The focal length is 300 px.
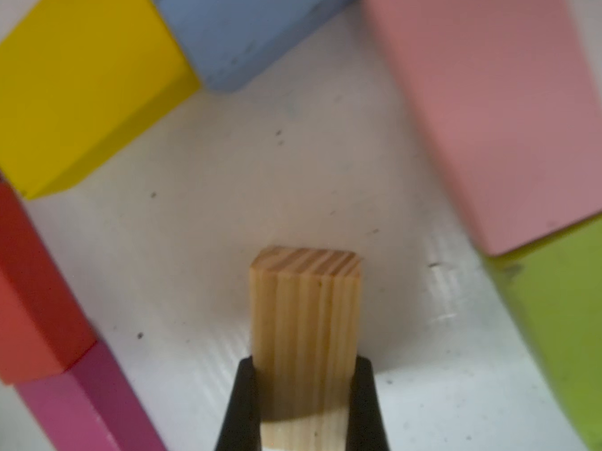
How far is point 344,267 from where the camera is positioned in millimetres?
79

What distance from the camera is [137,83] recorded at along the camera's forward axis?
0.07 metres

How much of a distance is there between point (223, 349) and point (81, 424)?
0.191ft

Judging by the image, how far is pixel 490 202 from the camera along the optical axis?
0.07 meters

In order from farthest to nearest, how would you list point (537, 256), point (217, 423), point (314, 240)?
point (217, 423)
point (314, 240)
point (537, 256)

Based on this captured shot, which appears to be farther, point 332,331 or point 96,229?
point 96,229

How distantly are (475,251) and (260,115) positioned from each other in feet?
0.23

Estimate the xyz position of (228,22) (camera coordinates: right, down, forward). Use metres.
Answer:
(-0.016, -0.042, 0.064)

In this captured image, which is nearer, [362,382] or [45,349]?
[362,382]

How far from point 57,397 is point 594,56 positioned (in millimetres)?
187

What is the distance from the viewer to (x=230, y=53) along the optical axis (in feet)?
0.21

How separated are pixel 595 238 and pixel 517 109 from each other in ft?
0.11

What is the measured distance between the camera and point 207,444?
0.409ft

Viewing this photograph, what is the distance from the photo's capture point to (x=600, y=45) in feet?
0.23

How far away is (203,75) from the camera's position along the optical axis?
68 mm

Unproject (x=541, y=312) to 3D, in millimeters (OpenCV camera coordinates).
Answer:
(59, 20, 76)

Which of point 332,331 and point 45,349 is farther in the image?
point 45,349

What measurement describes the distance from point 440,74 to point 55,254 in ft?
0.43

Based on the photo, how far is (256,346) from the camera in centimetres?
8.2

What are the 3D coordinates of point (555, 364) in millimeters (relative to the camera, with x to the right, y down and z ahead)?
(65, 33, 80)

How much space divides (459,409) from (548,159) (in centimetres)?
8.0

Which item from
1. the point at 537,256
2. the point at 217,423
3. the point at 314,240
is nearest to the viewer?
the point at 537,256

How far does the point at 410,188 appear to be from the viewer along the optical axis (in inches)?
3.31
